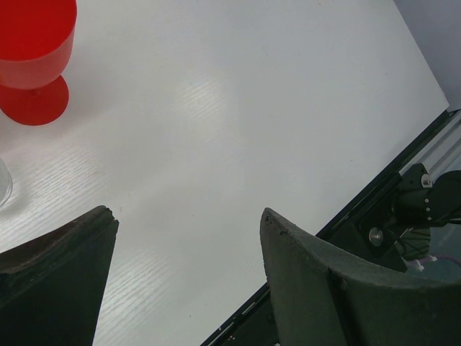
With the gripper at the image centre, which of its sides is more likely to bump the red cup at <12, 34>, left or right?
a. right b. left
b.
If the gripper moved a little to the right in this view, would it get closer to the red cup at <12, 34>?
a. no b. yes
a.
